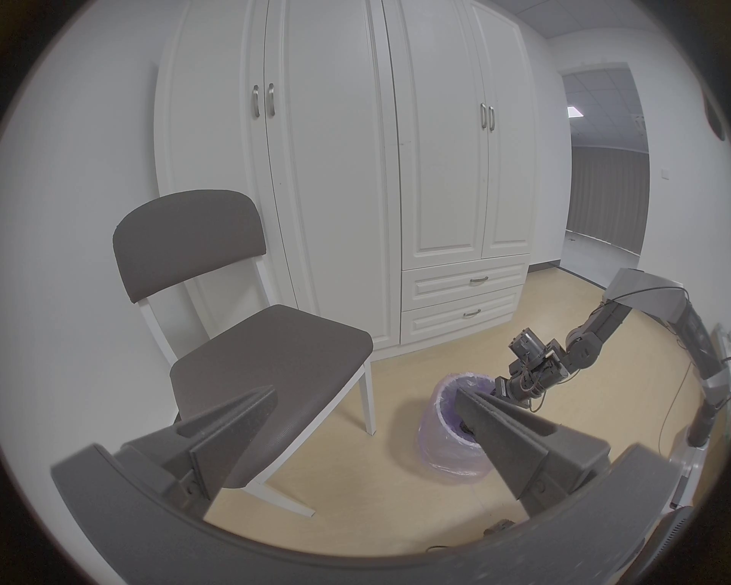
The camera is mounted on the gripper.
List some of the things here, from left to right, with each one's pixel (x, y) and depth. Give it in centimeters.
1. brown chair: [312, 362]; 35.9 cm
2. trash can: [443, 446]; 37.9 cm

